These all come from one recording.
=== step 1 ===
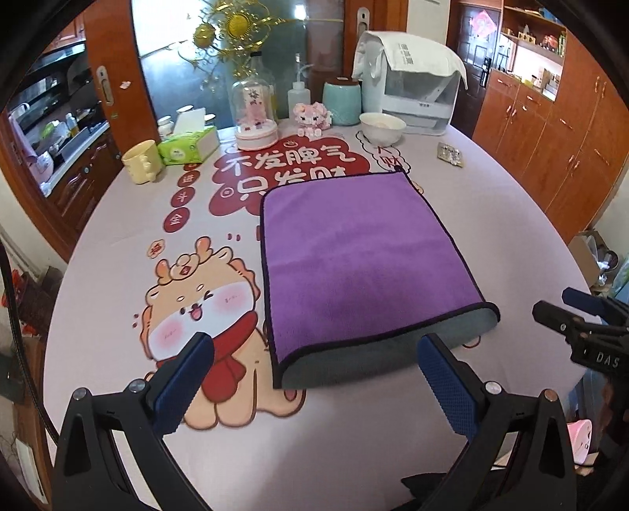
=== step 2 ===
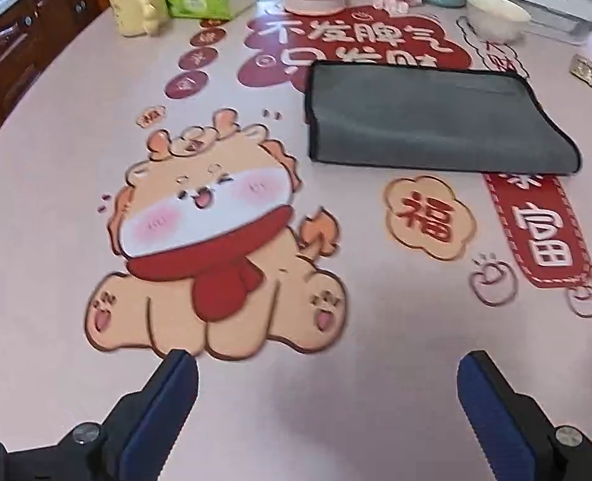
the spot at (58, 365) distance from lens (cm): 25.6
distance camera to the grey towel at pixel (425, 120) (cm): 37.0
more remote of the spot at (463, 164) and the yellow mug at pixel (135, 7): yellow mug at pixel (135, 7)
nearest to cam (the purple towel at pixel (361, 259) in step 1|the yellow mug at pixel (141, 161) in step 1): purple towel
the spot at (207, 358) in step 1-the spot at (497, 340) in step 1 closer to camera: spot at (207, 358) in step 1
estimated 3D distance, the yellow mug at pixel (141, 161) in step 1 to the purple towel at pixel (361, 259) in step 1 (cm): 51.6
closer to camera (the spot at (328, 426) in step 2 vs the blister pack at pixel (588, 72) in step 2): spot at (328, 426) in step 2
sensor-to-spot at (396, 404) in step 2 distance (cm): 23.6
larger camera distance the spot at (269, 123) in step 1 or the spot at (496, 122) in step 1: spot at (496, 122) in step 1
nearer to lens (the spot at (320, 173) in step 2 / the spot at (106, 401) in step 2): spot at (106, 401) in step 2
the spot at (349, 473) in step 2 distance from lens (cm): 21.3
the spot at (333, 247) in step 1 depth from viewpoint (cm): 33.3
